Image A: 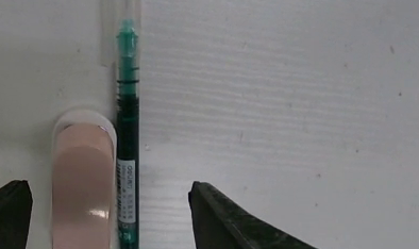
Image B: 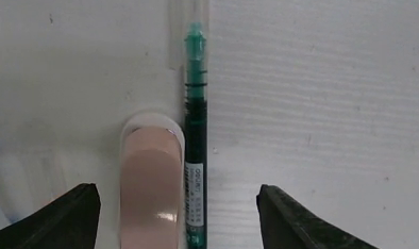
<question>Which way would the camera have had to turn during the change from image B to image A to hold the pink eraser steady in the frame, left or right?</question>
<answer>left</answer>
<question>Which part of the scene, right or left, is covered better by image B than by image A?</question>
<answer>left</answer>
